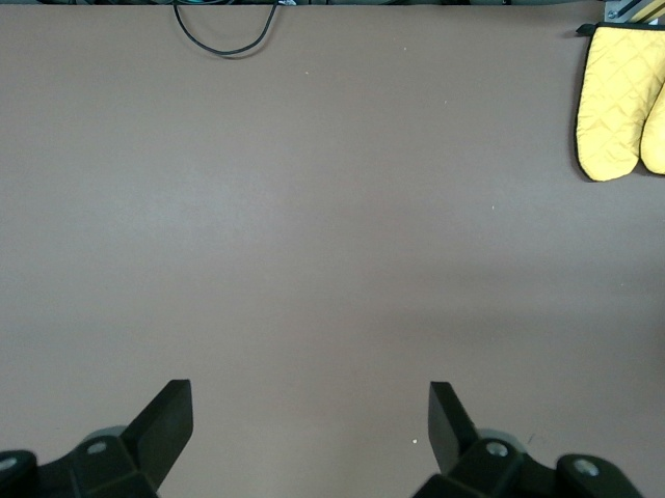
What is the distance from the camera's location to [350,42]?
0.621m

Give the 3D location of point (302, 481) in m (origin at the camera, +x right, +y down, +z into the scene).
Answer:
(-0.053, 0.368, 0.643)

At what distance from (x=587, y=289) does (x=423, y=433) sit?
13.66 inches

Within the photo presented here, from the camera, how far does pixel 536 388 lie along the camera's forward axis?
0.639 m

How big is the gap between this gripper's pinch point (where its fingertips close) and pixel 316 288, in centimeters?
46.9

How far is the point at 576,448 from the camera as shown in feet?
2.108

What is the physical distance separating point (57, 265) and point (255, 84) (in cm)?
42.2

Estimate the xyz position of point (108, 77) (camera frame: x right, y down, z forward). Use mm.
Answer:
(-354, -275, 621)

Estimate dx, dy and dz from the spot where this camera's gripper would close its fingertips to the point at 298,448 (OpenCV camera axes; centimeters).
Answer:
(-4.9, 25.1, 47.7)

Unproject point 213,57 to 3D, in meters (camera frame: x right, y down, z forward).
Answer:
(-0.190, -0.305, 0.621)

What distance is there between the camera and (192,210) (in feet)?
2.062

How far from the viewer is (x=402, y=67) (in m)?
0.622

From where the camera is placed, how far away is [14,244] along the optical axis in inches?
24.78

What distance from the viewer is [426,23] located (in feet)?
2.034

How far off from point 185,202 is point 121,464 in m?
0.576

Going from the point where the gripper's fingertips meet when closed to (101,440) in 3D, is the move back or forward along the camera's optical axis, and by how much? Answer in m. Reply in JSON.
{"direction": "back", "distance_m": 0.056}

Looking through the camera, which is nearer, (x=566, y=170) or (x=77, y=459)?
(x=77, y=459)

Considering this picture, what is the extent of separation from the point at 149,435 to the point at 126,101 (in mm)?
643

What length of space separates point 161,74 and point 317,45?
0.246 meters

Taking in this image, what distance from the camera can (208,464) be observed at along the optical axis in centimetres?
64.2

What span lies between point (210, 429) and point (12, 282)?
0.389 m

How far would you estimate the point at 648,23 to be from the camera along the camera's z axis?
1.997ft

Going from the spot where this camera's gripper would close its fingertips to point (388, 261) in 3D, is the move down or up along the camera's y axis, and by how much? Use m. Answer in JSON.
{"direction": "up", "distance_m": 0.049}

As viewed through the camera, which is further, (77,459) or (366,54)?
(366,54)

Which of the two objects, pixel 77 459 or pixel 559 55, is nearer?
pixel 77 459
